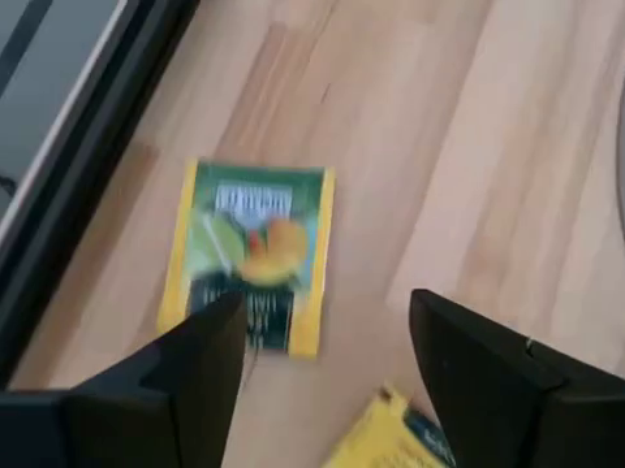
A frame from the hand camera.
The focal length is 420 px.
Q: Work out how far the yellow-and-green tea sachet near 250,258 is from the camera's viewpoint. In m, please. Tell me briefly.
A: Looks like 0.171 m.
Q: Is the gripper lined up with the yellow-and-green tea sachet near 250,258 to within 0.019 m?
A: no
